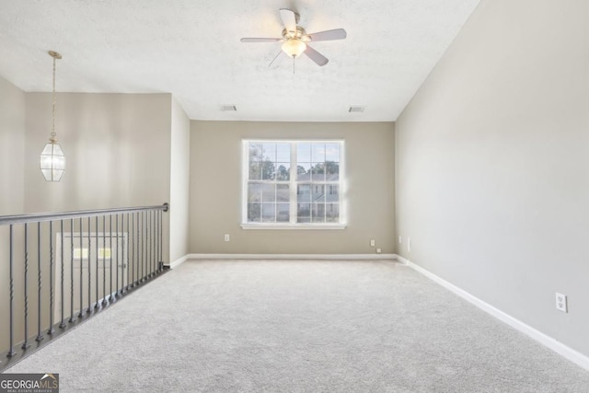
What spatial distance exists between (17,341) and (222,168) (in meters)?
3.72

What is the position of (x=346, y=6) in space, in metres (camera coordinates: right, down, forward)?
(0.50, -1.81, 2.77)

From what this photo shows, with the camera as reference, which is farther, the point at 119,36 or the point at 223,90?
the point at 223,90

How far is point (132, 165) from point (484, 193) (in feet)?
14.3

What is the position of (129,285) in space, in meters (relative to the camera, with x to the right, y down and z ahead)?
(-1.83, 0.99, 3.22)

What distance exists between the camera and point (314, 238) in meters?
4.97

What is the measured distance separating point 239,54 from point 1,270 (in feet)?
14.1

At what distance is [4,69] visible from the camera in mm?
3785

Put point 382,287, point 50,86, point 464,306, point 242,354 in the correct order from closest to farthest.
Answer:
point 242,354, point 464,306, point 382,287, point 50,86

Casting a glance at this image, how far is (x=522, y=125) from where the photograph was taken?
7.36 ft

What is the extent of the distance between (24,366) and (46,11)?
123 inches

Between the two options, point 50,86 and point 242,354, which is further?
point 50,86

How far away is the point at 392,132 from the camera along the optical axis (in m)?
5.02

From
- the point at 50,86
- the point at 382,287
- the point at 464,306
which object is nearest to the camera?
the point at 464,306

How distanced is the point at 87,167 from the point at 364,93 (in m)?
4.12

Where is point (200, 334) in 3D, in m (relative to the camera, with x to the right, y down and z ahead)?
(-0.69, 1.01, 2.12)

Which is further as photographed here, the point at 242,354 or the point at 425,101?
the point at 425,101

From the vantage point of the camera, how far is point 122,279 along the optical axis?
3.84 m

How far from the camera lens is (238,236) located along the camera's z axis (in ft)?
16.3

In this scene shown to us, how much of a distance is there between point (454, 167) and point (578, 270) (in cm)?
159

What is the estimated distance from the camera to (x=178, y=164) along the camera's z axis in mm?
4449

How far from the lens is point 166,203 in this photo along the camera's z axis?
4117 millimetres

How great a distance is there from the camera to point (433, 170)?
3648 mm
